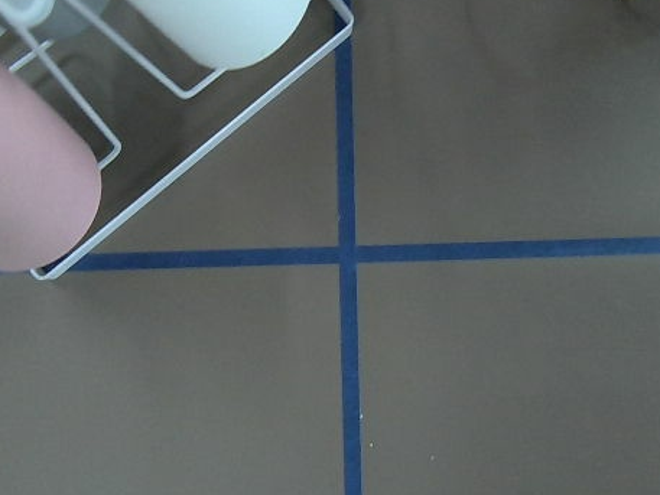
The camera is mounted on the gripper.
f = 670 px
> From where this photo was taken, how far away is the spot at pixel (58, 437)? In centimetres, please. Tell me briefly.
About 37.7 centimeters.
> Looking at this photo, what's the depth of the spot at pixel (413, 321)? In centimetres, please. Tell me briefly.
Somewhere near 38.3 centimeters.
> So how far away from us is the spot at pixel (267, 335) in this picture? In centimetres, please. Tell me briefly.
38.1 centimeters.
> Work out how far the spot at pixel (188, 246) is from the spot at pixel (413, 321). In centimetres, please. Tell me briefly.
Somewhere around 13.6 centimeters.
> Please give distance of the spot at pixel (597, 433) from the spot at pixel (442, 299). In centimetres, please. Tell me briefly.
~11.4 centimeters
